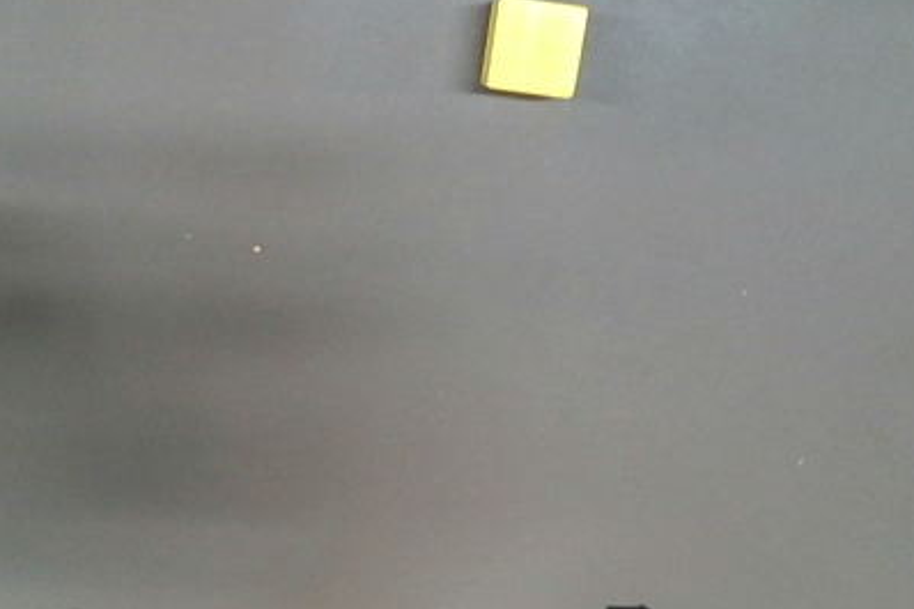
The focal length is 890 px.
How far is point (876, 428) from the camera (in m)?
0.590
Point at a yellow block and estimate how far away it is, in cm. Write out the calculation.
Pixel: (531, 51)
Edge pixels: (528, 93), (540, 1)
Size in the image = √((540 - 528)² + (93 - 1)²) = 93 px
Real size ≈ 4.9 cm
Distance = focal length × real size / size in the image = 890 × 4.9 / 93 = 46.9 cm
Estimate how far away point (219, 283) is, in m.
0.574
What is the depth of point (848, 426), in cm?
59.0
